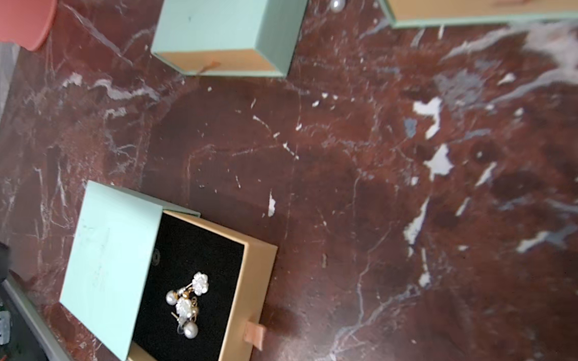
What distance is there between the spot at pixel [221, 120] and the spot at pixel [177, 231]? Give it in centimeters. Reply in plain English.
Measured in 3D, the distance from the spot at pixel [221, 120] to the spot at pixel [177, 231] is 7.7 centimeters.
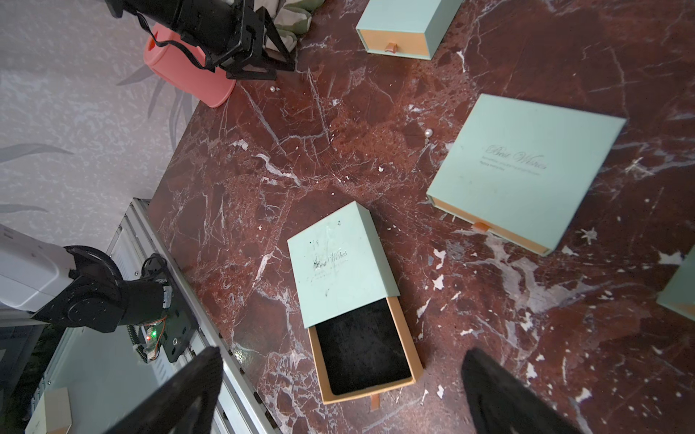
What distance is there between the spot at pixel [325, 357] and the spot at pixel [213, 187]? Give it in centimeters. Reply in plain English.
Measured in 3D, the distance from the spot at pixel [325, 357] to the spot at pixel [213, 187] is 33.9 centimeters.
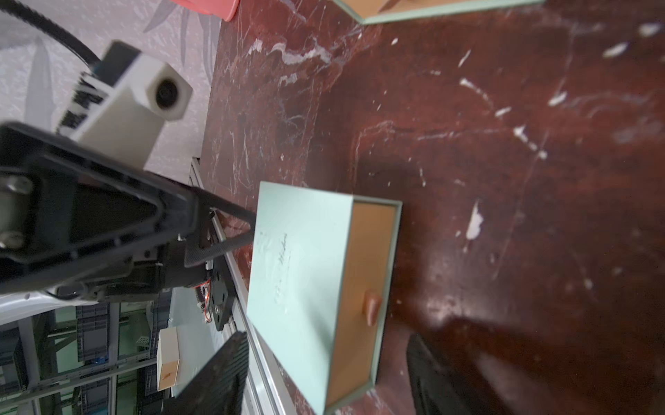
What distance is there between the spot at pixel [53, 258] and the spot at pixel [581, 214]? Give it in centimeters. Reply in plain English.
Measured in 3D, the distance from the spot at pixel [53, 258] to the spot at pixel [581, 214] is 18.6 centimeters.
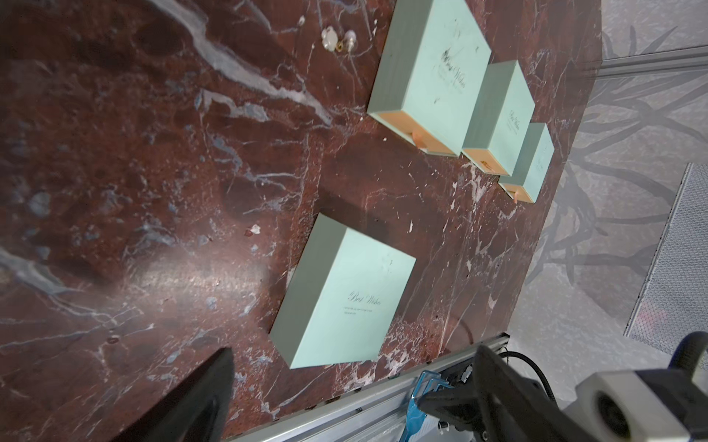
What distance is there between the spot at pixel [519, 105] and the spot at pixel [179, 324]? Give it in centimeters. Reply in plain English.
Measured in 3D, the distance from the spot at pixel [519, 105] to the spot at pixel [179, 324] is 37.1 centimeters.
